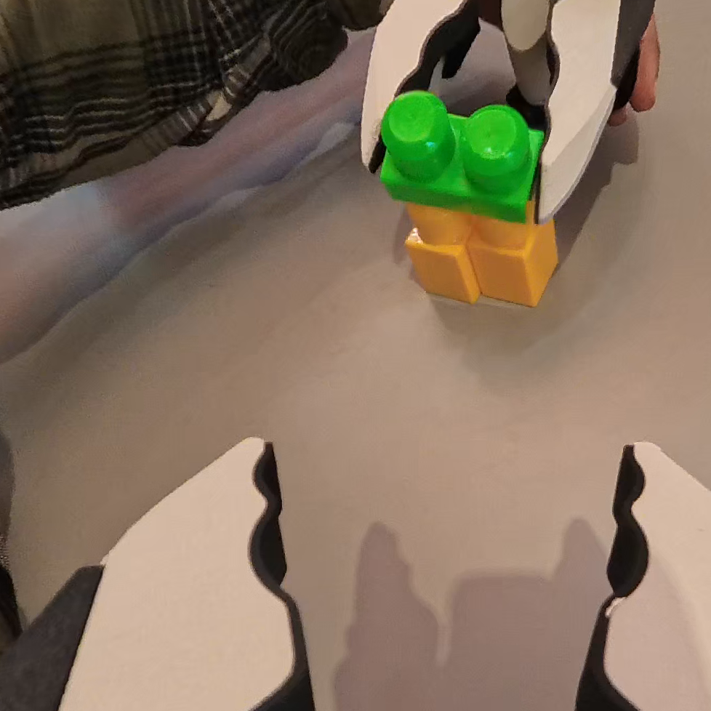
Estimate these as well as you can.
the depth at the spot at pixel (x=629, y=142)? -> 33.9 centimetres.
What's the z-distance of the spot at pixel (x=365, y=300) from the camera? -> 35.3 centimetres.
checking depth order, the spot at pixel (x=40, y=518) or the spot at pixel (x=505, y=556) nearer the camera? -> The spot at pixel (x=505, y=556).
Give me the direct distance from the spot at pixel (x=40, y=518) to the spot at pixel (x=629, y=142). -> 39.6 centimetres.
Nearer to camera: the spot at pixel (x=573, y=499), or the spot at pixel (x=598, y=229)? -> The spot at pixel (x=573, y=499).
